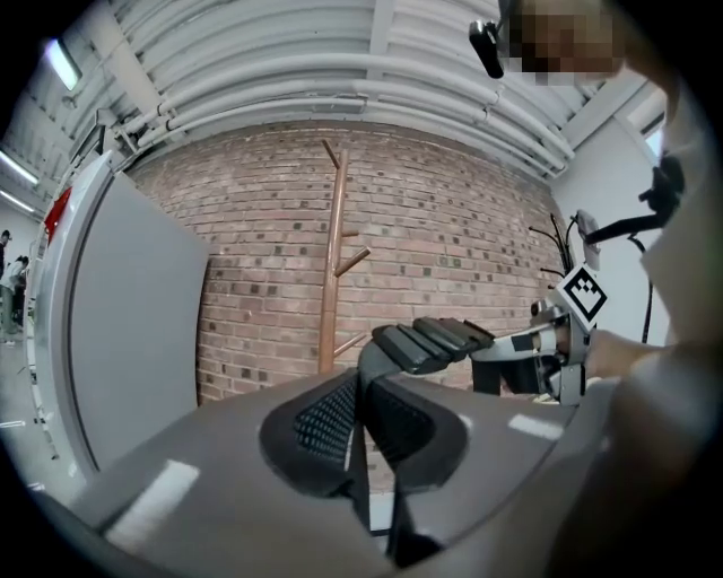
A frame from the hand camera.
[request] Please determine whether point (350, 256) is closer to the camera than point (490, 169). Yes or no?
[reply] yes
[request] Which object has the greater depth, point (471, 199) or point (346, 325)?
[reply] point (471, 199)
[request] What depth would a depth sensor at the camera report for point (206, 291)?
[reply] approx. 61.3 cm
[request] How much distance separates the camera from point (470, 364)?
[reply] approx. 64.7 cm
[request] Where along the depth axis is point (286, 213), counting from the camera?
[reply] approx. 70.9 cm
